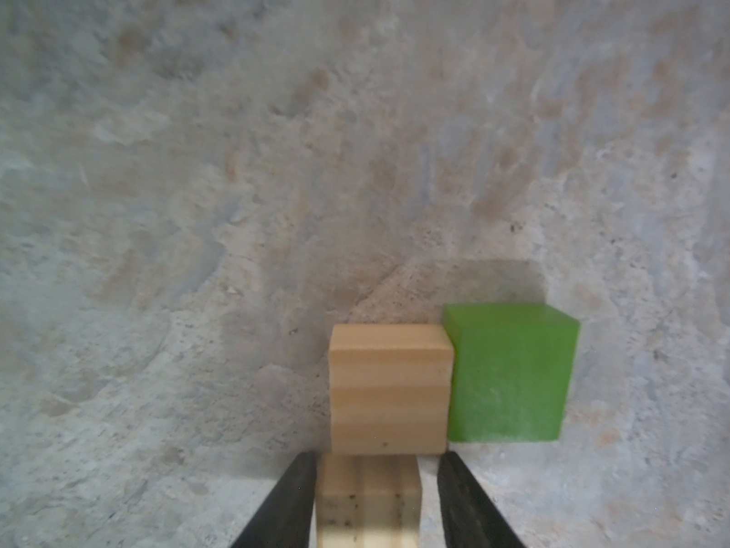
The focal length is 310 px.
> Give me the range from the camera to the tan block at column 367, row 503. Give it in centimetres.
approx. 7.9 centimeters
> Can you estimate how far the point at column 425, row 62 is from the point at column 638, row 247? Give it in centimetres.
approx. 7.2 centimeters
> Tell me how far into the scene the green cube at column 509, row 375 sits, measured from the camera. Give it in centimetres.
approx. 7.2 centimeters
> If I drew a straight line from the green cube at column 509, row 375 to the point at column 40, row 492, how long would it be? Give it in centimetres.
approx. 14.7 centimeters
